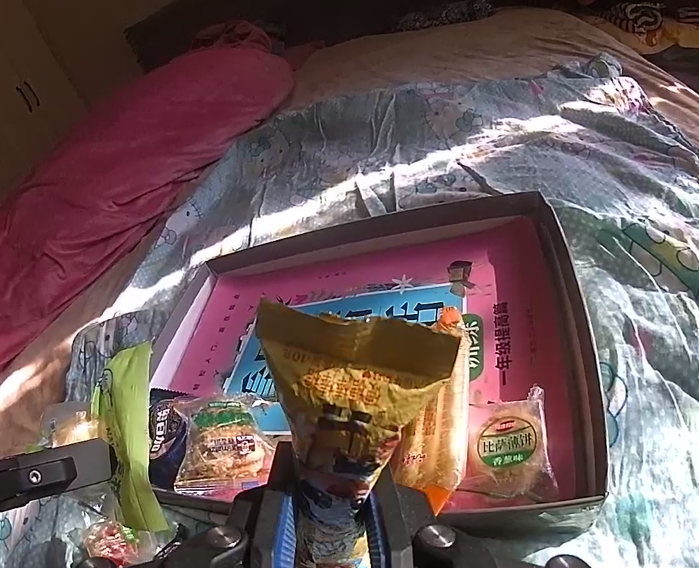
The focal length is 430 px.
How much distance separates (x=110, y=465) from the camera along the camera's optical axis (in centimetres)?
14.3

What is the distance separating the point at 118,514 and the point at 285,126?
0.609m

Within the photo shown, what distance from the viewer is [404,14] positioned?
1.580 m

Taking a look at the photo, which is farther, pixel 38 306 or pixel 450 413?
pixel 38 306

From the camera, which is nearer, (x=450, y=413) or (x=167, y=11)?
(x=450, y=413)

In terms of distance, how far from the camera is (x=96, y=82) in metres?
2.152

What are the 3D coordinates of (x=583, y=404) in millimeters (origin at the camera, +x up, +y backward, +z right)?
(-54, -177, 113)

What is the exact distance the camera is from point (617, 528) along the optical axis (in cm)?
13.8

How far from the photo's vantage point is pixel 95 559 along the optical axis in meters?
0.058

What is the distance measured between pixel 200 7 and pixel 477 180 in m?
2.103

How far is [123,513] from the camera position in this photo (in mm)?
137

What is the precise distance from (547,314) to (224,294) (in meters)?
0.271

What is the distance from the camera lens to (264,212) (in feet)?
1.570

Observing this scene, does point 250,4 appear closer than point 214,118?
No

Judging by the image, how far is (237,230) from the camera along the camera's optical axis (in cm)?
47.4

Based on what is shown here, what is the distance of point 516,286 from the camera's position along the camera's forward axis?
0.258 m

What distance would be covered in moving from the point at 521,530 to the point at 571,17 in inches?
55.78

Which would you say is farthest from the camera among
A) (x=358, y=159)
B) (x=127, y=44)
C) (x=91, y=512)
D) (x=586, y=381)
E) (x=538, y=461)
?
(x=127, y=44)

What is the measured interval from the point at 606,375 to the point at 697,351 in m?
0.059

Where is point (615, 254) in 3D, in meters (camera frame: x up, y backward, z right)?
(0.026, -0.248, 0.178)

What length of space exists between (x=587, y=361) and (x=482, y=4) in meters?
1.662

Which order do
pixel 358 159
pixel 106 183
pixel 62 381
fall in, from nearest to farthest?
pixel 62 381
pixel 358 159
pixel 106 183

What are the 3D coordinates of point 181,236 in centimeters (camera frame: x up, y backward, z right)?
(6.9, -54.9, -22.7)
